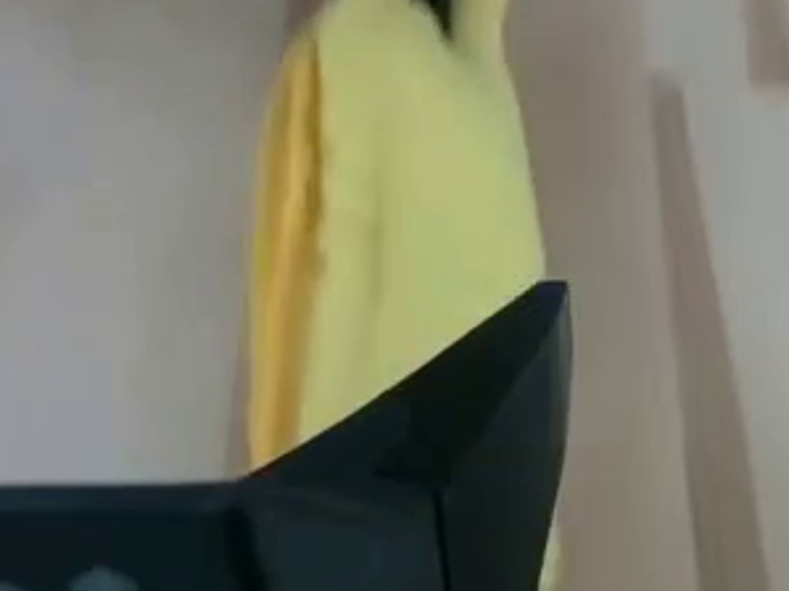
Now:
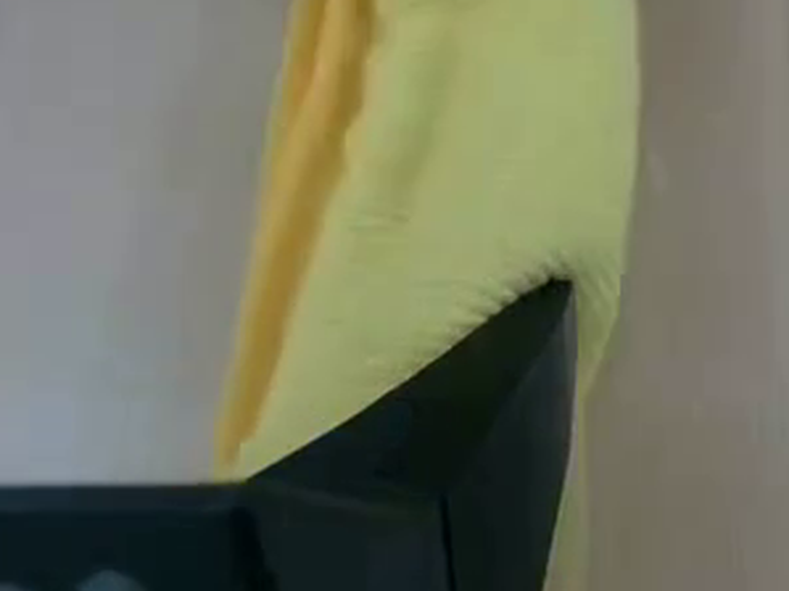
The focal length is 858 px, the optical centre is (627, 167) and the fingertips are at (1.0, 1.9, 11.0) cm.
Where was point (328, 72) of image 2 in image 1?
[297, 189]
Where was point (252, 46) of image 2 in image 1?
[221, 168]
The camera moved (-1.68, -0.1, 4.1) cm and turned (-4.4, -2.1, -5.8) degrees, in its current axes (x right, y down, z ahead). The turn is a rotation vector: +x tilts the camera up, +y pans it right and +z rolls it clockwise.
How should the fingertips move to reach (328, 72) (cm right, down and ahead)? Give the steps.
Same point in image 1: (297, 189)
Lens distortion: too large to triangulate
Depth: about 12.7 cm
Right of the camera = (x - centre x) * depth / focal length = (328 - 627) * 12.7 / 858 = -4.4 cm
Down from the camera = (y - centre y) * depth / focal length = (72 - 167) * 12.7 / 858 = -1.4 cm
From the fingertips = (right, down, depth) - fingertips = (-4.4, -1.4, 12.7) - (1.0, 1.9, 11.0) = (-5.4, -3.3, 1.7) cm
Between the fingers? no
